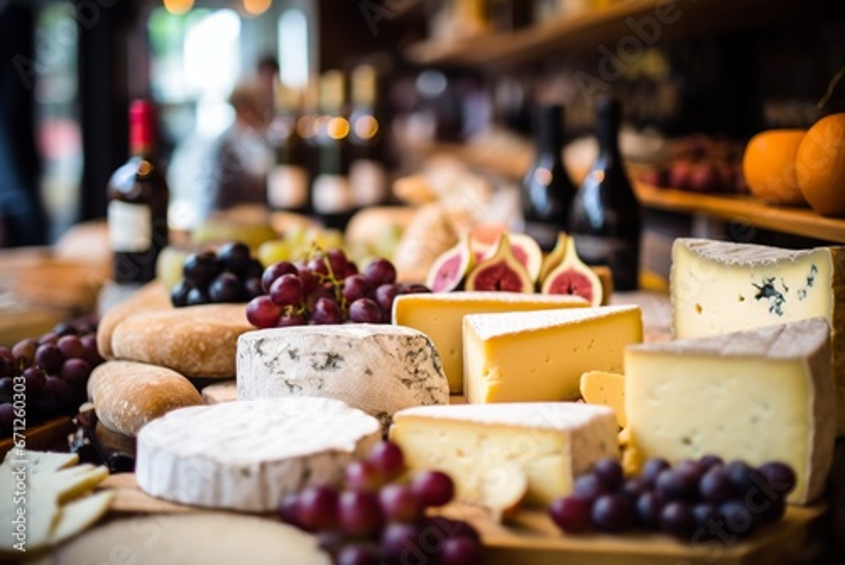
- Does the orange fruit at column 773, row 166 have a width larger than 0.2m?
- no
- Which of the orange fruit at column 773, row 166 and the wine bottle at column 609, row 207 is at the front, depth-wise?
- the orange fruit
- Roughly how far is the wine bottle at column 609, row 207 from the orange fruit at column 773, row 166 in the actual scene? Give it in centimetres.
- 38cm
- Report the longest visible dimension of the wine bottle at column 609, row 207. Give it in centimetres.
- 27cm
